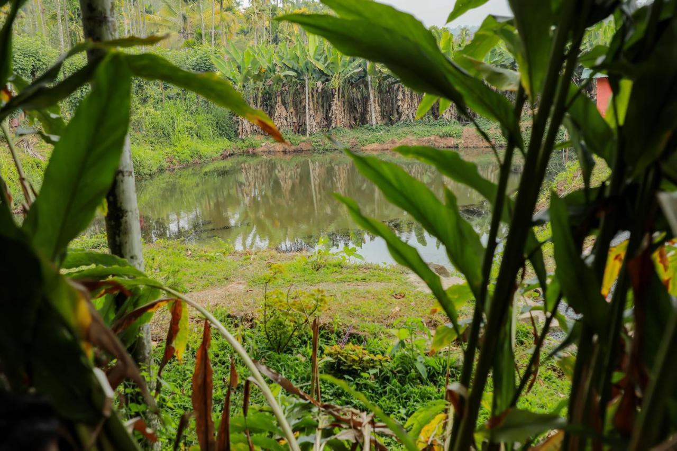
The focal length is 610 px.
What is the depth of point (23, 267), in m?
0.97
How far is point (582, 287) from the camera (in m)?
1.20
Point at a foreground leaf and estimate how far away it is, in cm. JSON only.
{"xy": [82, 163], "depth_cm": 112.4}
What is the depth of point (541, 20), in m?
1.22
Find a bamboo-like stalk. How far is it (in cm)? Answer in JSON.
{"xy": [488, 257], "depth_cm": 127.8}
